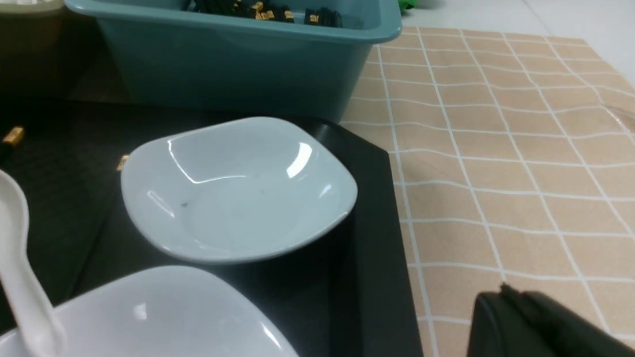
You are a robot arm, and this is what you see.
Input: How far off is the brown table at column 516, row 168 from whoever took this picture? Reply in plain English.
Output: The brown table at column 516, row 168 is at a depth of 0.376 metres.
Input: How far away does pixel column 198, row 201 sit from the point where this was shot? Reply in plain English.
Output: Pixel column 198, row 201 lies at roughly 0.323 metres from the camera.
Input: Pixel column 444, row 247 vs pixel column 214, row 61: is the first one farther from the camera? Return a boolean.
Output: False
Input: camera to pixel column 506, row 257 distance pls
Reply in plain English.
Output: The camera's distance to pixel column 506, row 257 comes out to 0.302 metres.
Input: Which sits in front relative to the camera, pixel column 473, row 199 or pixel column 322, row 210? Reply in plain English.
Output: Looking at pixel column 473, row 199 and pixel column 322, row 210, the camera sits closer to pixel column 322, row 210.
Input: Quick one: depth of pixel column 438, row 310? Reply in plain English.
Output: The estimated depth of pixel column 438, row 310 from the camera is 0.267 metres.
